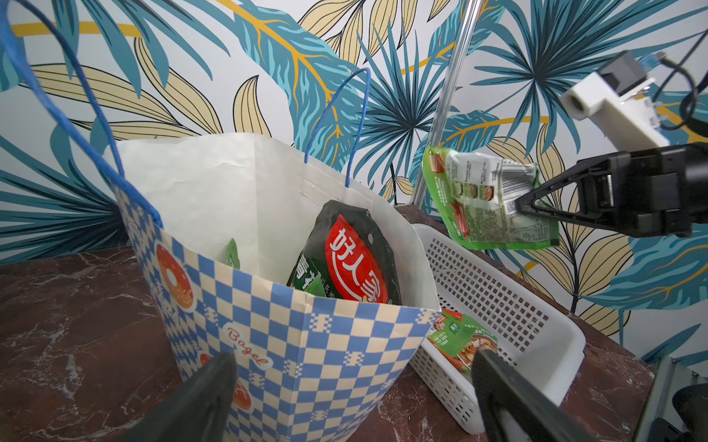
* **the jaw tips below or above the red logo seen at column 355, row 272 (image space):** below
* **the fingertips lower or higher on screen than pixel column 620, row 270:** lower
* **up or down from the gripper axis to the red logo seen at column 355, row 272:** down
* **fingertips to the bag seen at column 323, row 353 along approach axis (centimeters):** 3.4
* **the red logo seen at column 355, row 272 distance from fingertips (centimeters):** 14.9
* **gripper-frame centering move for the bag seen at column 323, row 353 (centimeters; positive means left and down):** (1.8, 4.4)
